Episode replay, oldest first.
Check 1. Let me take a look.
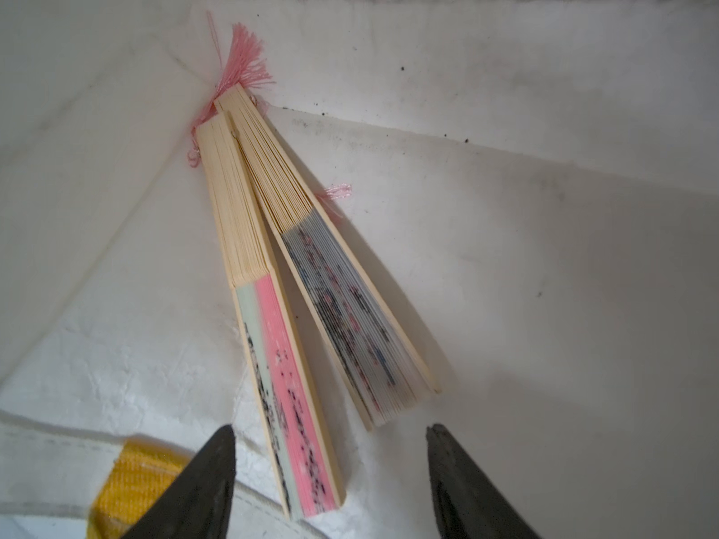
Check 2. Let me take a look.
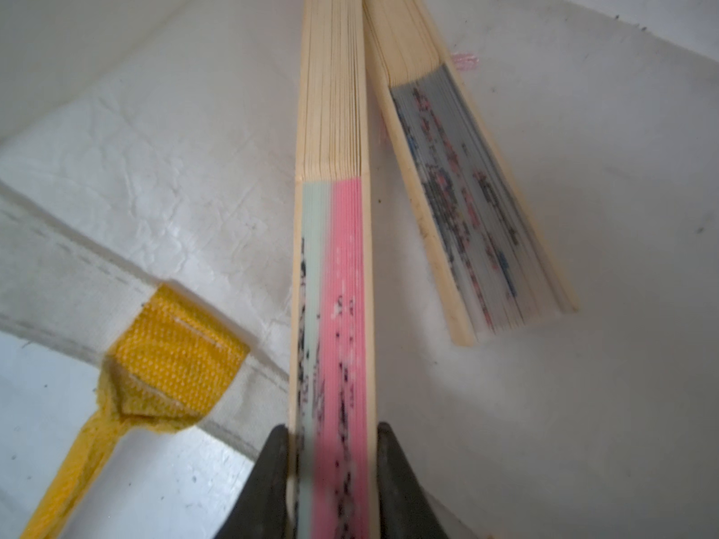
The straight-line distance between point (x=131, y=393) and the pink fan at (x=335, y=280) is 8.7 centimeters.
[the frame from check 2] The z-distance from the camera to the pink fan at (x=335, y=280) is 9.2 centimeters.
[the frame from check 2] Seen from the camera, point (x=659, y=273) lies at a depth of 13.4 centimeters.
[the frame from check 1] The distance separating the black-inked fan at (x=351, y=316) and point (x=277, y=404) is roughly 5.5 centimeters.
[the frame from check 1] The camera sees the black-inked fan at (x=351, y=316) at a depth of 15.7 centimeters.
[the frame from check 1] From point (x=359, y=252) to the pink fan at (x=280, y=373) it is 7.4 centimeters.
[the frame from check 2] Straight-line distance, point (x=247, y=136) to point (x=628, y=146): 16.8 centimeters.
